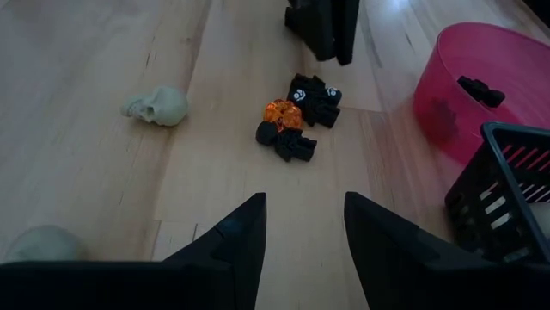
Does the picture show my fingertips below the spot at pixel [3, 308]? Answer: No.
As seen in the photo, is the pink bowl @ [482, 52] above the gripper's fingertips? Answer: Yes.
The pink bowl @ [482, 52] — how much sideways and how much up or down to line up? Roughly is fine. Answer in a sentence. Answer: The planar move that aligns the end effector with the pink bowl is 0.15 metres to the right and 0.06 metres up.
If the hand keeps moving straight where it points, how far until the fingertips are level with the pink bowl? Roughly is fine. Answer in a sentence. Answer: Looking down the gripper's axis, the fingertips are behind the pink bowl by 0.14 metres.
